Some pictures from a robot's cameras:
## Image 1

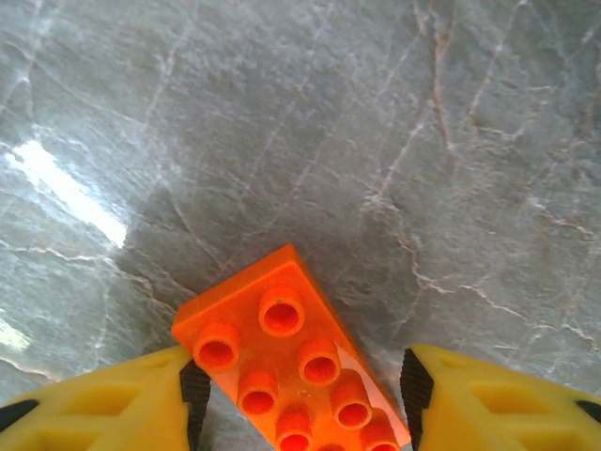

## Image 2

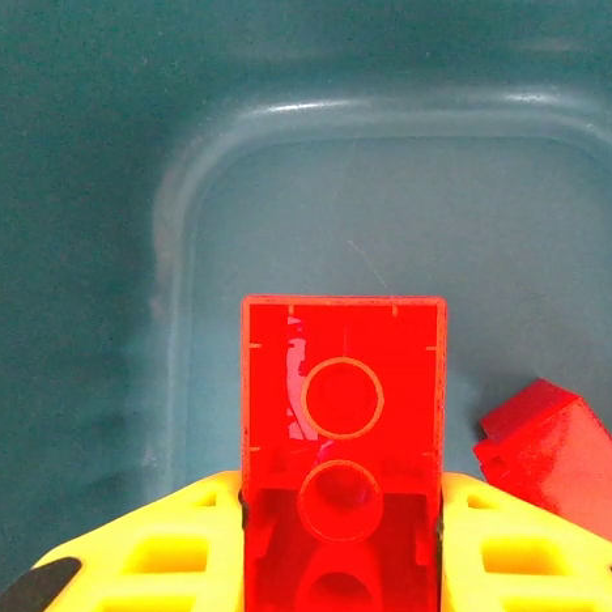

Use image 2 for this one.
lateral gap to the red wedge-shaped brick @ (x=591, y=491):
right 47 mm
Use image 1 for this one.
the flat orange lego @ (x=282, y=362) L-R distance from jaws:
left 5 mm
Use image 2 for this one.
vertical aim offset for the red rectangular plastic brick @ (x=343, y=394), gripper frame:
up 29 mm
